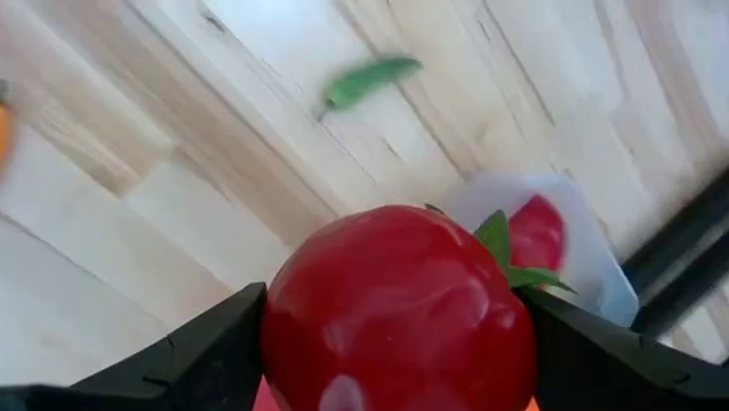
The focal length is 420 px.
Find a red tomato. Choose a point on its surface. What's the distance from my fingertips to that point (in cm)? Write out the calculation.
Where the fingertips would meet: pixel (390, 302), depth ≈ 10.9 cm
Red tomato: pixel (398, 337), depth ≈ 7.7 cm
Forward = object depth − fingertip depth = 7.7 − 10.9 = -3.2 cm
Right of the fingertips ≈ -0.2 cm
Down from the fingertips ≈ 0.1 cm
Distance = √(forward² + right² + down²) = √((-3.2)² + (-0.2)² + 0.1²) = 3.2 cm
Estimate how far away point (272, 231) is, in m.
0.250
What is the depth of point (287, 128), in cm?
23.3
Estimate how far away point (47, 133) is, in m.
0.203
